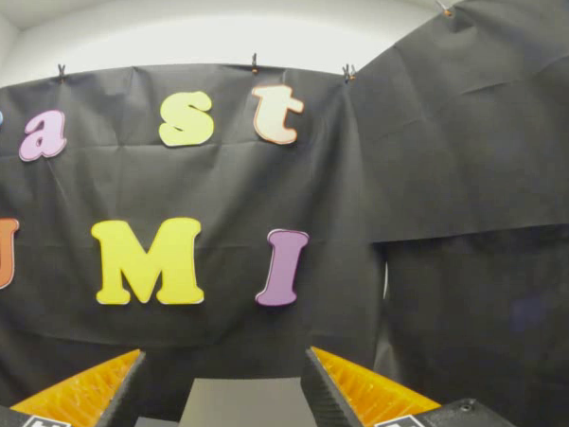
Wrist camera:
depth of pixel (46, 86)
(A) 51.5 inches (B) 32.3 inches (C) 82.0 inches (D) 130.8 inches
(B) 32.3 inches
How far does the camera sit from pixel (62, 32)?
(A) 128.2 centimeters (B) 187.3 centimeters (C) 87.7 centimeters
(C) 87.7 centimeters
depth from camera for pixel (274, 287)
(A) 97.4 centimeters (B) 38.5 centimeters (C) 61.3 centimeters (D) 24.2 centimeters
(A) 97.4 centimeters
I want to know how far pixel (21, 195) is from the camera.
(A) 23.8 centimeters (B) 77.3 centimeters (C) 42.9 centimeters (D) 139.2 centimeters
(B) 77.3 centimeters
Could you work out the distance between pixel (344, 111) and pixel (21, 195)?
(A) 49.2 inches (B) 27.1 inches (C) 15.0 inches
(A) 49.2 inches
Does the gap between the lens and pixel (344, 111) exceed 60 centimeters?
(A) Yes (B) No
(A) Yes
